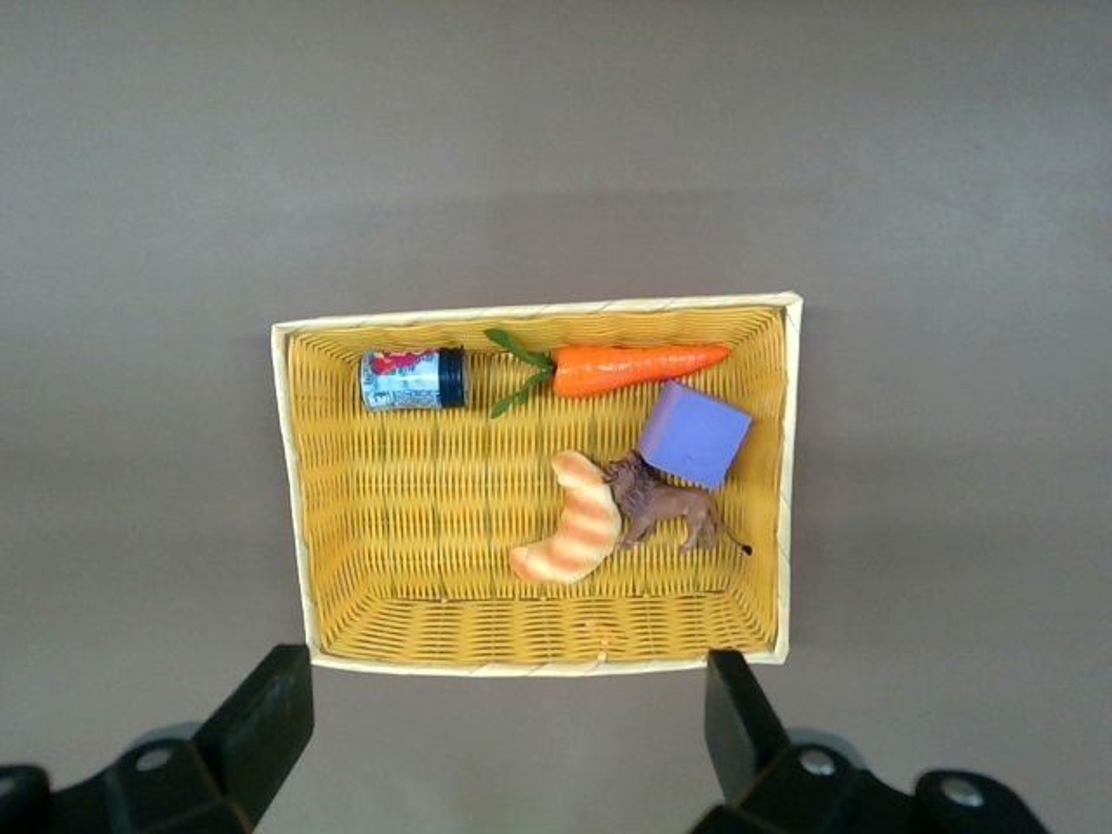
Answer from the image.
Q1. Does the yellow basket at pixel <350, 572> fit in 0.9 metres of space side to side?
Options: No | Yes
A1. Yes

